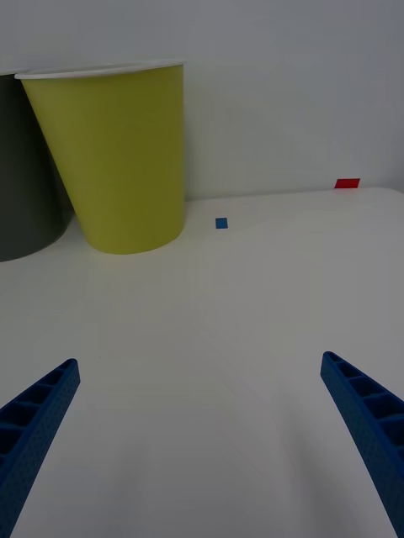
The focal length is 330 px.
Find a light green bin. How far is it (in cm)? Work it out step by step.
Location: (118, 155)
Edge pixels: (99, 71), (113, 253)
Apparent span = sqrt((113 - 99)^2 + (253 - 71)^2) = 183 px
Physical span: about 23.4 cm
Distance = focal length * physical span / apparent span = 330 * 23.4 / 183 = 42.2 cm
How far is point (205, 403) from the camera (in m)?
0.269
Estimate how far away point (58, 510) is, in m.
0.223
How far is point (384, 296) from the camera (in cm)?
34.7
